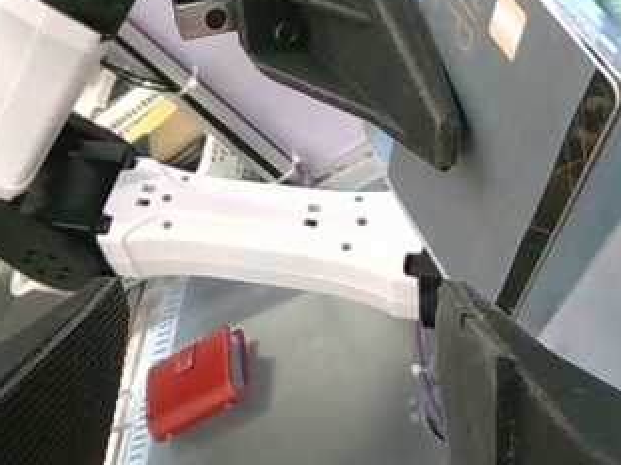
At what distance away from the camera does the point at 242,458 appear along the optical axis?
72.1 cm

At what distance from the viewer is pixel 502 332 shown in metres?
0.115

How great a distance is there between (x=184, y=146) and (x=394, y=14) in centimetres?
68.6

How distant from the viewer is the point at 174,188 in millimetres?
519

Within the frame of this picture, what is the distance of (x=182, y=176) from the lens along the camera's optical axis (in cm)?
52.6

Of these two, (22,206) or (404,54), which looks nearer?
(404,54)

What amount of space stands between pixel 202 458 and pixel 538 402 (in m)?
0.700

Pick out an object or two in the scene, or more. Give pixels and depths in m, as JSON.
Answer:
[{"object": "dark grey credit card", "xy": [514, 94], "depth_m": 0.152}]

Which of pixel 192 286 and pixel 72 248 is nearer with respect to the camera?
pixel 72 248

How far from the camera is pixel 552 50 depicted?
0.451 feet

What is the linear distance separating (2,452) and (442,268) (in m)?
0.134

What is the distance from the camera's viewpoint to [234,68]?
79.8 centimetres

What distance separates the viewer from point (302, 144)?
2.815 feet

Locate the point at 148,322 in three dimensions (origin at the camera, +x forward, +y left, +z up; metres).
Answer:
(0.959, 0.179, -0.098)

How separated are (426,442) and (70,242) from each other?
0.904 ft

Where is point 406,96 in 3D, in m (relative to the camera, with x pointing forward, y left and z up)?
(0.178, -0.020, 0.028)

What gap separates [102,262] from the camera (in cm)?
52.7

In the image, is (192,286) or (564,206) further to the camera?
(192,286)
